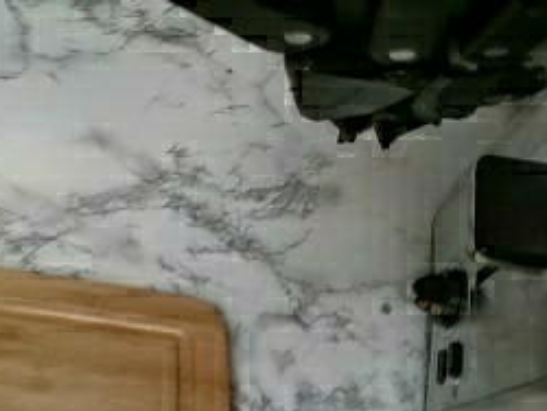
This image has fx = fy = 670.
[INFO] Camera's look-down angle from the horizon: 64°
